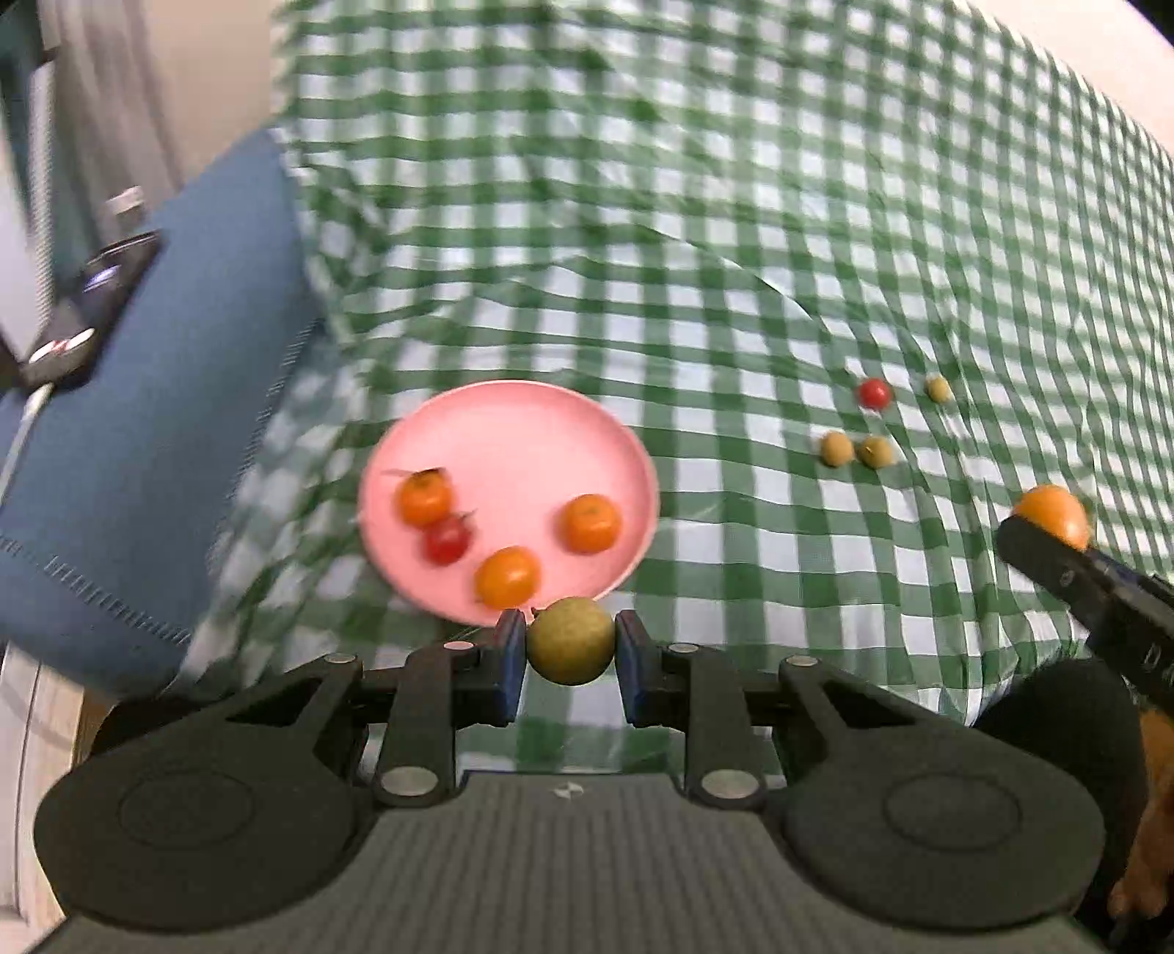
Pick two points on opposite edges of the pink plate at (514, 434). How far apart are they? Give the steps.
Physical span ≈ 20.1 cm
Opposite edges: (363, 535), (652, 460)
Span in the image = √((652 − 363)² + (535 − 460)²) = 299 px
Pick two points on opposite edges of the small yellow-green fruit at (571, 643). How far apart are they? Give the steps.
Physical span ≈ 2.2 cm
Opposite edges: (571, 597), (571, 685)
Span in the image = 685 − 597 = 88 px
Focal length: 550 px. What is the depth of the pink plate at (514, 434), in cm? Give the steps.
Distance from the camera = focal length × physical span ÷ span in the image = 550 × 20.1 ÷ 299 = 37.0 cm
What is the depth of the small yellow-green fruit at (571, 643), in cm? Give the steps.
Distance from the camera = focal length × physical span ÷ span in the image = 550 × 2.2 ÷ 88 = 13.8 cm
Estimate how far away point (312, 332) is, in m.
0.45
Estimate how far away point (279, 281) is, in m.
0.37
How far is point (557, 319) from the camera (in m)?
0.50
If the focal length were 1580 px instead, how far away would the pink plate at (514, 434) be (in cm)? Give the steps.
Distance from the camera = focal length × physical span ÷ span in the image = 1580 × 20.1 ÷ 299 = 106.2 cm
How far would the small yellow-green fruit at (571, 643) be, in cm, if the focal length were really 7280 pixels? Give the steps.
Distance from the camera = focal length × physical span ÷ span in the image = 7280 × 2.2 ÷ 88 = 182.0 cm
